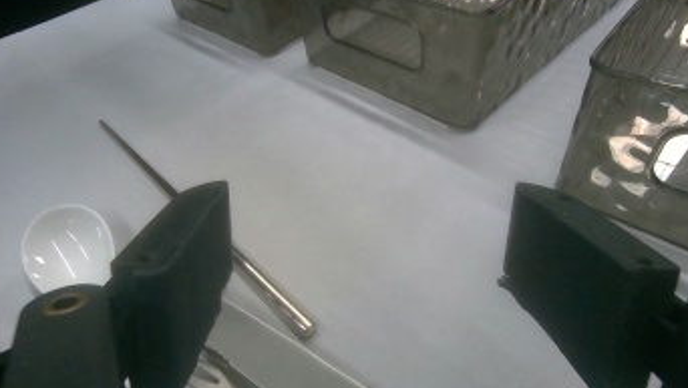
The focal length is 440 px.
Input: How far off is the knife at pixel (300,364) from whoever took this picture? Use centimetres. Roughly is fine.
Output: approximately 18 centimetres
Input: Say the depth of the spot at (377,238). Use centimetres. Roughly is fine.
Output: approximately 22 centimetres
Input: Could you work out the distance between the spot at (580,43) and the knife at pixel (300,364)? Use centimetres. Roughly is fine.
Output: approximately 30 centimetres
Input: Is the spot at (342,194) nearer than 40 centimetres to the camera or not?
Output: yep
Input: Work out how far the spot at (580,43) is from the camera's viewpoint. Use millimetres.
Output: approximately 322 millimetres
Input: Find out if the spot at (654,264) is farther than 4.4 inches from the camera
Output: nope
